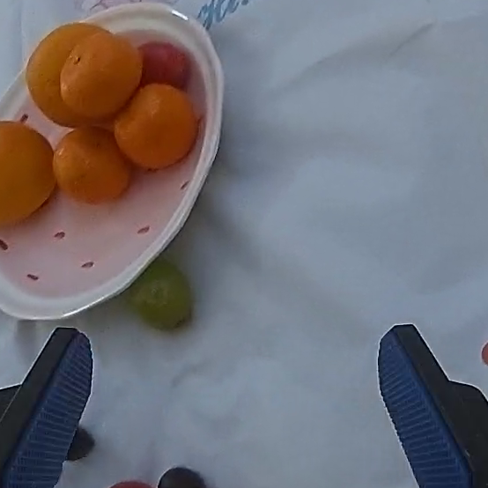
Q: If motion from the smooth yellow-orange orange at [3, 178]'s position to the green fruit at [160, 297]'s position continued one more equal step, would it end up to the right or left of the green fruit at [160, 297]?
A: Right
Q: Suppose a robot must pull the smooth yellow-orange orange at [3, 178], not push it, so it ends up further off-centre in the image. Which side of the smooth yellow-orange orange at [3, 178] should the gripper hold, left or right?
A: Left
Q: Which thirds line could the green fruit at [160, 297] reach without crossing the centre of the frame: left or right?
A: Left
